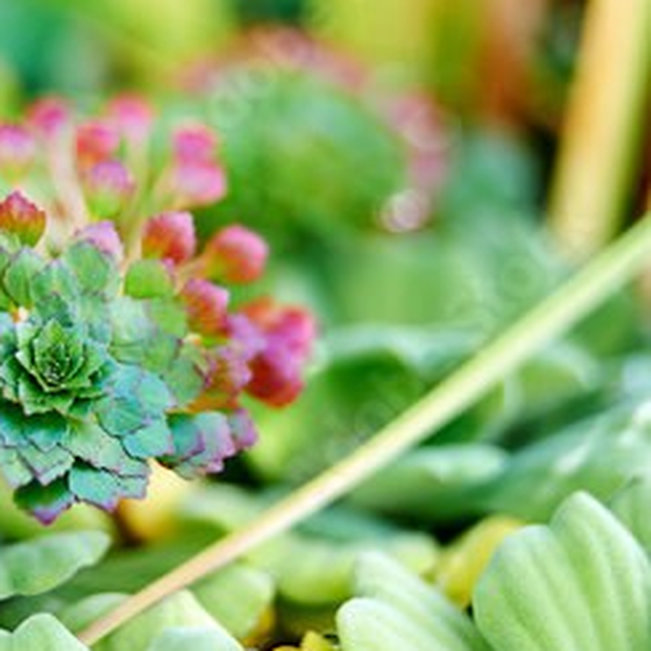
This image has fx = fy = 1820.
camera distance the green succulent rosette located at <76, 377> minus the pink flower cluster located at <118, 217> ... -0.06 meters.
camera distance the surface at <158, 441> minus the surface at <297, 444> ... -0.10 meters.
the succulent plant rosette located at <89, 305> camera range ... 0.38 meters.
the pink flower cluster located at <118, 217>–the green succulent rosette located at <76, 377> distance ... 0.07 meters.
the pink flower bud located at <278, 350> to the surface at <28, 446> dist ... 0.07 meters.
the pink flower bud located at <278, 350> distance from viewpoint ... 0.41 meters.
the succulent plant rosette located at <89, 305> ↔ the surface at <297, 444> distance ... 0.11 meters.
